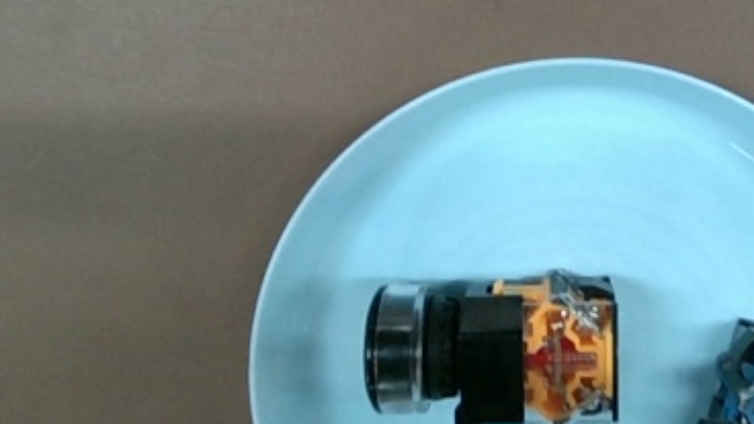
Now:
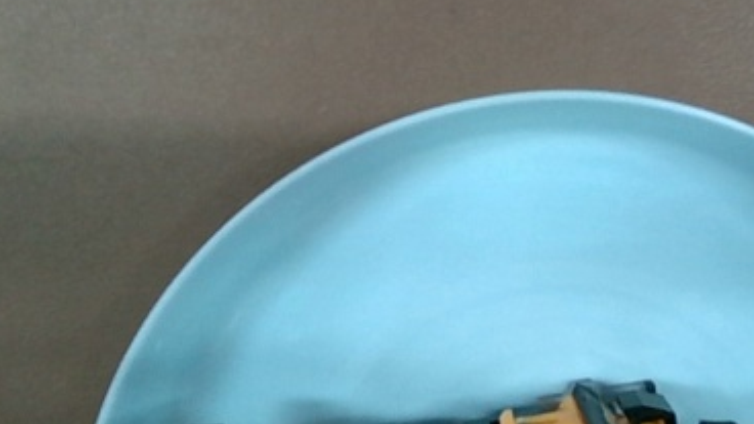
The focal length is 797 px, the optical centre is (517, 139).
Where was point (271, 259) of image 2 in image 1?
[371, 179]
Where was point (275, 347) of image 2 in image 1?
[375, 241]
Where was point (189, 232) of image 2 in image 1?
[315, 162]
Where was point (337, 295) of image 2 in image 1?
[417, 206]
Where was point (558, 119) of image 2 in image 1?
[569, 79]
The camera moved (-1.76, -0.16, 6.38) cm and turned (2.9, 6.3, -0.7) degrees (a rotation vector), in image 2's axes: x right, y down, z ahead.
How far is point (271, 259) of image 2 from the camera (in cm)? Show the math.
Same point in image 1: (371, 179)
Lens distortion: small
With the camera's turn undone = (371, 179) rotated by (-2.9, -6.3, 0.7) degrees = (277, 219)
Shift in y = 219 − 259 = -40 px
Pixels from centre = 219 − 139 = 80 px
Depth = (focal length × move down − pixels from centre × move ahead) / shift = (797 × (-0.16) − 80 × 6.38) / (-40) = (-127.52 − 510.4) / (-40) = -637.92 / (-40) = 15.9 cm
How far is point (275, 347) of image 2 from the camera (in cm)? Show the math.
Same point in image 1: (375, 241)
Lens distortion: small
With the camera's turn undone = (375, 241) rotated by (-2.9, -6.3, 0.7) degrees = (279, 283)
Shift in y = 283 − 347 = -64 px
Pixels from centre = 283 − 139 = 144 px
Depth = (focal length × move down − pixels from centre × move ahead) / shift = (797 × (-0.16) − 144 × 6.38) / (-64) = (-127.52 − 918.72) / (-64) = -1046.24 / (-64) = 16.3 cm
